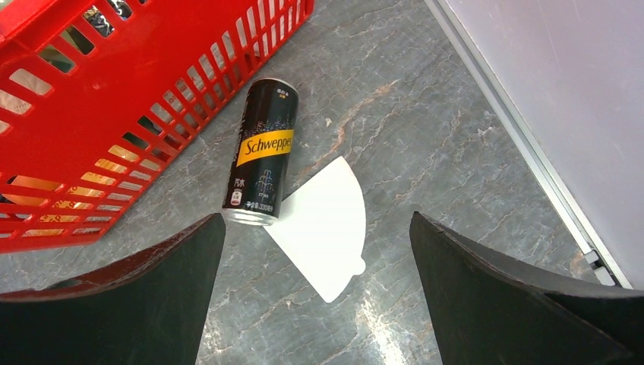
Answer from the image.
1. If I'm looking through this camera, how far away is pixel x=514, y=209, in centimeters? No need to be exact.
36
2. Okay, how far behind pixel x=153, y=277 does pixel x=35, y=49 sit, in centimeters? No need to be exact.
7
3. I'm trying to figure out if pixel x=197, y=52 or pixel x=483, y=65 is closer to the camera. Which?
pixel x=197, y=52
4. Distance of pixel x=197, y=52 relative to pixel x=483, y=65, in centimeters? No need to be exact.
34
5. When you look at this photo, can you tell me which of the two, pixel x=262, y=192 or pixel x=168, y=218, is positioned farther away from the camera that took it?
pixel x=168, y=218
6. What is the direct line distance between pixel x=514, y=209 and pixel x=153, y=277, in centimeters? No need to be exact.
37
